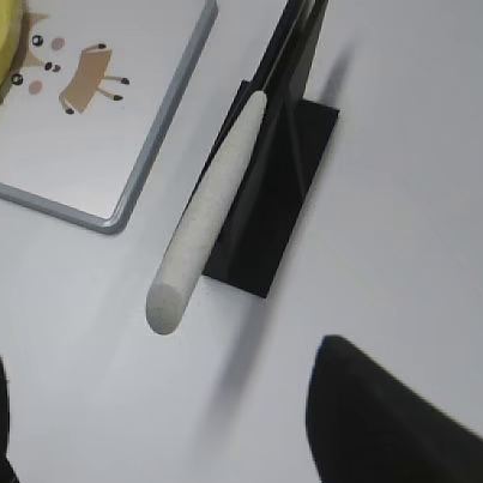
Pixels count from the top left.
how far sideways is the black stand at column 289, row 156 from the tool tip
Something like 8.7 cm to the right.
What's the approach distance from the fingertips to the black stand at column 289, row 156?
Something like 26.6 cm.
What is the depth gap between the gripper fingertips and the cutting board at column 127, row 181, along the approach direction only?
Looks like 32.1 cm.
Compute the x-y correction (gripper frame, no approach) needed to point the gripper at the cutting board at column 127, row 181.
The alignment correction needed for the cutting board at column 127, row 181 in the end effector's frame is 1.8 cm to the left and 4.9 cm down.
